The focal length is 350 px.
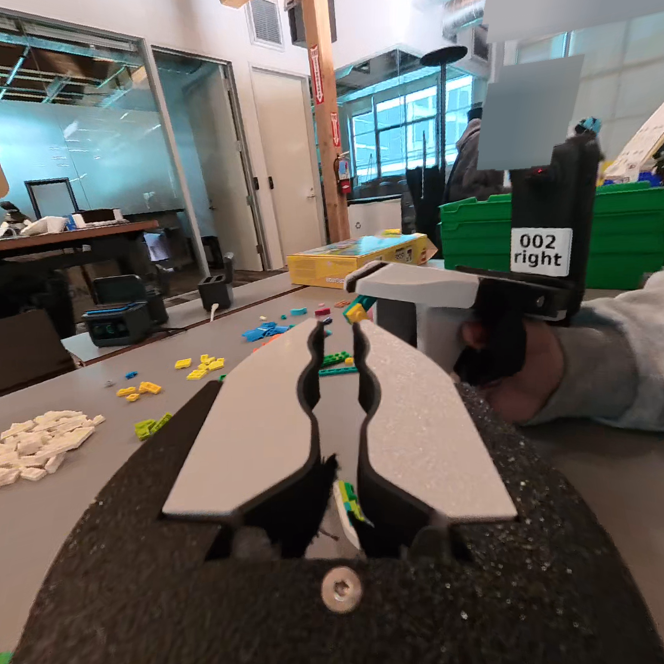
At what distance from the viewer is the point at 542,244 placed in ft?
0.743

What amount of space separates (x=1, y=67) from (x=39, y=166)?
2.420ft

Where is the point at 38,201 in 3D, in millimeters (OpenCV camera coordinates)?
(-1783, -777, 2191)

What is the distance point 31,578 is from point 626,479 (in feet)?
1.070

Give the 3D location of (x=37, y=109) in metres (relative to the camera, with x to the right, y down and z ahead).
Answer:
(-2.473, -1.856, 3.074)

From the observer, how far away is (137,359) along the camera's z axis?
44.9 cm

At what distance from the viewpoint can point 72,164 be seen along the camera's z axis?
3242 millimetres

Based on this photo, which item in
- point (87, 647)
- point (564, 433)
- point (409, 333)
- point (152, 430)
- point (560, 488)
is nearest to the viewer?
point (87, 647)

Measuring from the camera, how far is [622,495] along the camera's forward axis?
0.586ft

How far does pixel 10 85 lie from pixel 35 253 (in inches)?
101.99

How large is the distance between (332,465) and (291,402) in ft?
0.512

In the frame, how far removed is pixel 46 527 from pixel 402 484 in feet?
0.821

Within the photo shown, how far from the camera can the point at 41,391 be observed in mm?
391

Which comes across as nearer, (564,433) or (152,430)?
(564,433)

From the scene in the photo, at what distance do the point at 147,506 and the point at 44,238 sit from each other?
1729 mm

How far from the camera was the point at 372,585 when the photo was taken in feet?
0.157

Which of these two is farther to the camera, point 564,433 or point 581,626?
point 564,433

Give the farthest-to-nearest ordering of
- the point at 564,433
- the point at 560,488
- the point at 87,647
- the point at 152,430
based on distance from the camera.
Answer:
the point at 152,430 > the point at 564,433 > the point at 560,488 > the point at 87,647

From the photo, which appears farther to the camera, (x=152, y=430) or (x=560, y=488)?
(x=152, y=430)

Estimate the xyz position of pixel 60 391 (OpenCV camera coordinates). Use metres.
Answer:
(-0.299, 0.069, 0.385)

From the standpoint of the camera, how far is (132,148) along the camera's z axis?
142.29 inches

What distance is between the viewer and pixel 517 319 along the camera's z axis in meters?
0.169

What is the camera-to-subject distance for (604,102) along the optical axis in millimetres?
4766
